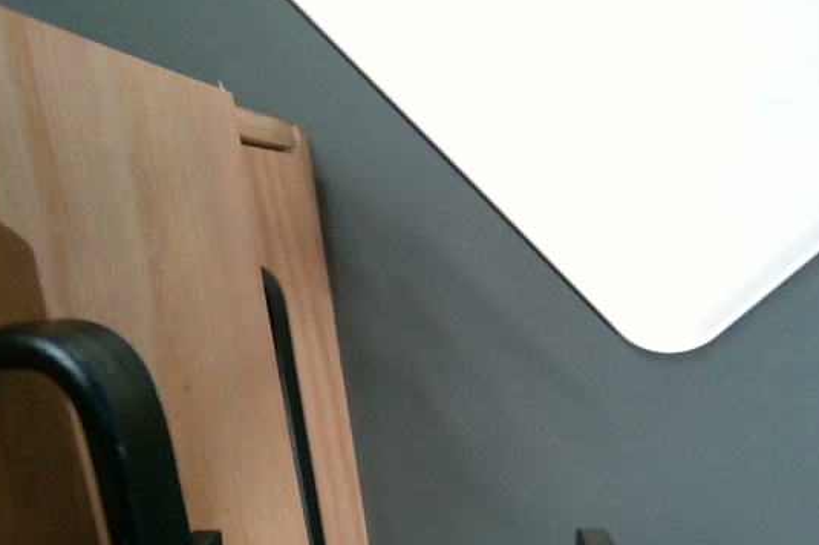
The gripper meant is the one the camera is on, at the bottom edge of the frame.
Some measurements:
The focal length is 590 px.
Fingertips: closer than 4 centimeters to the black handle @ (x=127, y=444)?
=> No
